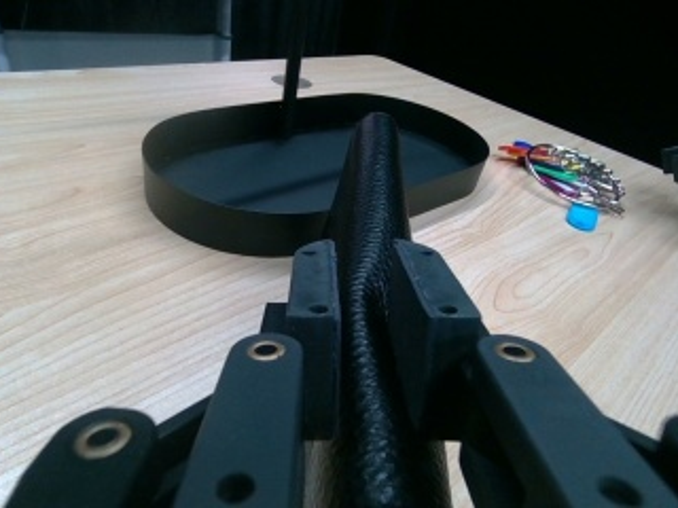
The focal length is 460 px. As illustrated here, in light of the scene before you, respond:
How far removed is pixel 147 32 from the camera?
1.515m

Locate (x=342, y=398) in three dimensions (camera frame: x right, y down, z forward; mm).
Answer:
(1, 28, 90)

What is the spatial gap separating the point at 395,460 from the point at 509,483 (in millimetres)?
20

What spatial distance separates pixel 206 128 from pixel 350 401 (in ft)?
1.010

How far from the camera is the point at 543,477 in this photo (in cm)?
5.0

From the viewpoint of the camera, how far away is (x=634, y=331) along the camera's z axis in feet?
0.908

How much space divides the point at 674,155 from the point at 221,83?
437 mm

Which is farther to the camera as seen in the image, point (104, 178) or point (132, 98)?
point (132, 98)

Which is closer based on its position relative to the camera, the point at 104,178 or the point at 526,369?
the point at 526,369

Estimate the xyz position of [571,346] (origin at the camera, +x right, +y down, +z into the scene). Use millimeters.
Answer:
(126, 50, 255)

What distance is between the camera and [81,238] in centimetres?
24.8

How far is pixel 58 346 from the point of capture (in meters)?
0.188

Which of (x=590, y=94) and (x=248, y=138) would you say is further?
(x=590, y=94)

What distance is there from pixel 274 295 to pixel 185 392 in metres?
0.073

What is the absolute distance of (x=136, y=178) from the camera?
309 millimetres

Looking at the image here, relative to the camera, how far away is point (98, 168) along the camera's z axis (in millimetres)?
309

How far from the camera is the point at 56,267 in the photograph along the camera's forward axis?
22.5 centimetres
